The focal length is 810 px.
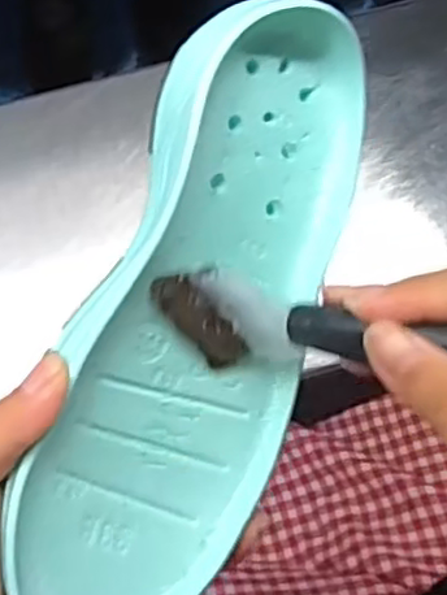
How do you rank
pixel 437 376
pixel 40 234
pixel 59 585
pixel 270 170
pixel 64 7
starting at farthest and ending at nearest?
pixel 64 7 > pixel 40 234 > pixel 270 170 > pixel 59 585 > pixel 437 376

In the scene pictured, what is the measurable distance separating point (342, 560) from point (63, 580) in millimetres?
273

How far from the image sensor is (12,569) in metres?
0.26

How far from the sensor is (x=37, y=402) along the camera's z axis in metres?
0.26

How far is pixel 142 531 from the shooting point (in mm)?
287

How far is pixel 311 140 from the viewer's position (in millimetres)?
311

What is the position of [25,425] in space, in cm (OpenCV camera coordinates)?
(-6.1, 3.8, 25.7)

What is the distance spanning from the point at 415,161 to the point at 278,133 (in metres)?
0.28

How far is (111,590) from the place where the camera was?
0.28 metres

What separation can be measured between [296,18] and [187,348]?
12.7 cm

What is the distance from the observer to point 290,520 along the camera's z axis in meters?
0.55

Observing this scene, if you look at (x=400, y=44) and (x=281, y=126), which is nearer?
(x=281, y=126)

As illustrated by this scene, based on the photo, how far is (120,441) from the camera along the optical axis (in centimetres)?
28.6

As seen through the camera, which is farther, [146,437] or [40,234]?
[40,234]

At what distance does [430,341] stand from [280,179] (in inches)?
3.70

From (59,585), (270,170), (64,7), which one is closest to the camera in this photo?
(59,585)

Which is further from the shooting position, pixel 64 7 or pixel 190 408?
pixel 64 7

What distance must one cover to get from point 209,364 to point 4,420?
7.7 centimetres

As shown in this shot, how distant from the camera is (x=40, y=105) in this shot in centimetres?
55.2

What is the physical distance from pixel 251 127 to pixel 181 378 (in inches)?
3.75

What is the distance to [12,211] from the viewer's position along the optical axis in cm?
54.5

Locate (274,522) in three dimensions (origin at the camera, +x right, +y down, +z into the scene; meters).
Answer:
(0.032, 0.140, 0.551)

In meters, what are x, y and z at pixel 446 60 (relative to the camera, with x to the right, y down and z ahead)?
(0.164, -0.173, 0.581)
